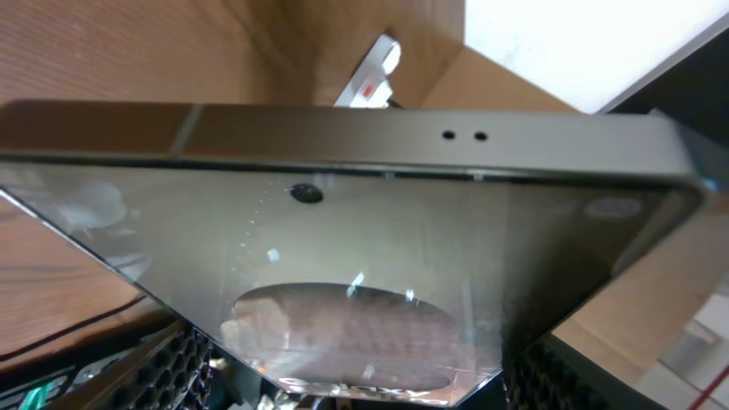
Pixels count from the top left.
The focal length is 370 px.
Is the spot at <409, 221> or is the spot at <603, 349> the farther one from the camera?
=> the spot at <603, 349>
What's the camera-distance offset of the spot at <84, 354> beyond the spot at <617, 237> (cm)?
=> approx. 37.7 cm
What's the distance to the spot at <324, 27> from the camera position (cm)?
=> approx. 43.1 cm
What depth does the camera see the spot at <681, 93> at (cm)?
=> approx. 73.4 cm
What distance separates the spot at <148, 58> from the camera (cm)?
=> approx. 27.6 cm
